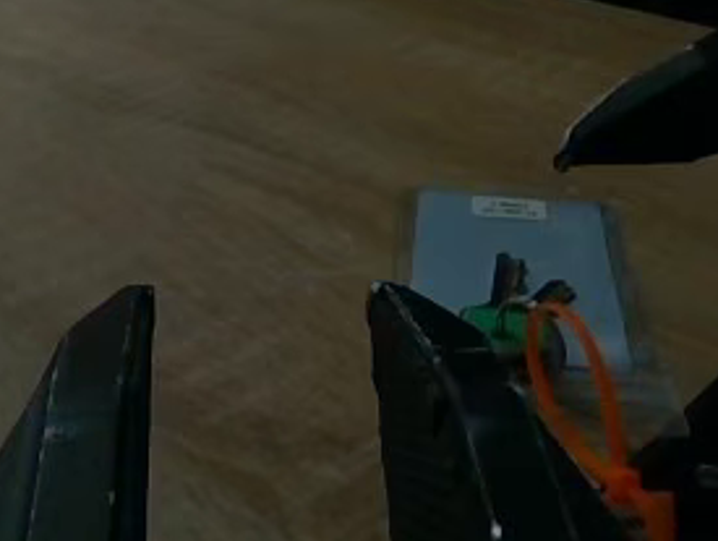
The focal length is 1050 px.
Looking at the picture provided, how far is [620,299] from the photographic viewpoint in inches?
12.14

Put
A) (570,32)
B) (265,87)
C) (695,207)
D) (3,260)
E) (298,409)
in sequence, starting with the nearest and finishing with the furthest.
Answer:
1. (298,409)
2. (3,260)
3. (695,207)
4. (265,87)
5. (570,32)

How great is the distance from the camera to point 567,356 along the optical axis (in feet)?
0.926

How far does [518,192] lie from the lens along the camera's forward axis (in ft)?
1.188

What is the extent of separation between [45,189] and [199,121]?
76 mm

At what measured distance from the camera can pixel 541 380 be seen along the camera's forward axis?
0.883 ft

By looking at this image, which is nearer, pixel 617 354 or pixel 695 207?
pixel 617 354

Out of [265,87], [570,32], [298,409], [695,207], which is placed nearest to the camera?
[298,409]

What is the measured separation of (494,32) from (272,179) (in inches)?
7.31

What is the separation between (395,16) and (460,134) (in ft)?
0.445

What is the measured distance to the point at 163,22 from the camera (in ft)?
1.605

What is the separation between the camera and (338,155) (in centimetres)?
37.7

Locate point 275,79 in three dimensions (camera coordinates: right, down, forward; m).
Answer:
(-0.035, -0.080, 0.437)

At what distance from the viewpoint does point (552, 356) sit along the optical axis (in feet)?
0.914

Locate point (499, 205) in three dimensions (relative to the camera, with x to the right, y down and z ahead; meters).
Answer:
(0.044, -0.022, 0.350)

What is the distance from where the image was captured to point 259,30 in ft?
1.604

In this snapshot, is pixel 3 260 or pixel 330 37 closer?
pixel 3 260

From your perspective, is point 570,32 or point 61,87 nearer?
point 61,87

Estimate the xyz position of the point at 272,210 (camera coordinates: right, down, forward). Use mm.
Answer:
(-28, -20, 339)

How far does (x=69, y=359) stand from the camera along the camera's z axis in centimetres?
8.9

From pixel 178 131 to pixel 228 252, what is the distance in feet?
0.297

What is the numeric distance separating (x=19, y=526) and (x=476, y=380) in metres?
0.039

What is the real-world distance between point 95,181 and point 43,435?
27.8 centimetres
